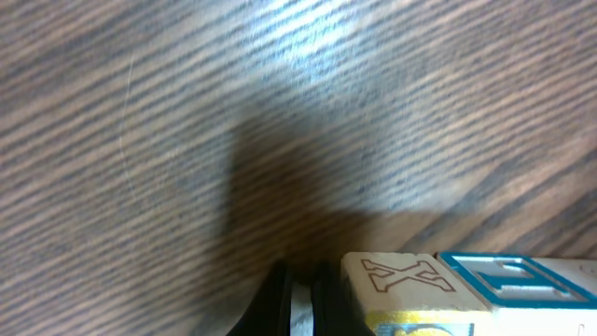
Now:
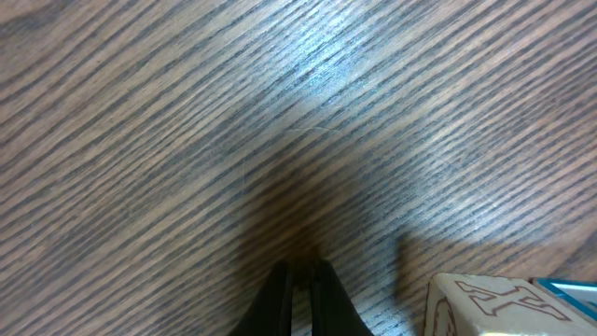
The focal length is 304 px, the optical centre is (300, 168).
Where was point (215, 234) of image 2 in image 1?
[91, 145]
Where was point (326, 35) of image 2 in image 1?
out of view
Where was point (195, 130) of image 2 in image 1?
[77, 23]
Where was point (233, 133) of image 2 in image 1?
[121, 34]
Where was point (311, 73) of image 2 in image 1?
out of view
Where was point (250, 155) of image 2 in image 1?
[138, 62]
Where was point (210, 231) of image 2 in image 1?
[86, 141]
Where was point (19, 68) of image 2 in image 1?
out of view
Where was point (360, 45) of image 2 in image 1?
out of view
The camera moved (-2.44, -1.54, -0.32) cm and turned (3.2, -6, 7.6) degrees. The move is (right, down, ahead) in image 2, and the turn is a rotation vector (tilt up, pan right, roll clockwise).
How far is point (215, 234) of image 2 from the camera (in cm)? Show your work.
Same point in image 1: (91, 145)
Lens distortion: small
Without the rotation = (91, 145) rotated by (-3.2, 6, -7.6) degrees = (135, 187)
Parallax in x = 135 - 215 = -80 px
Pixels from centre = 135 - 300 = -165 px
Depth = (focal length * move right - pixels from centre * move ahead) / parallax = (304 * (-2.44) - (-165) * (-0.32)) / (-80) = (-741.76 - 52.8) / (-80) = -794.56 / (-80) = 9.9 cm
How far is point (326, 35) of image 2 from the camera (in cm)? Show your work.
Same point in image 1: out of view, so can't triangulate
Depth ~ 8.9 cm
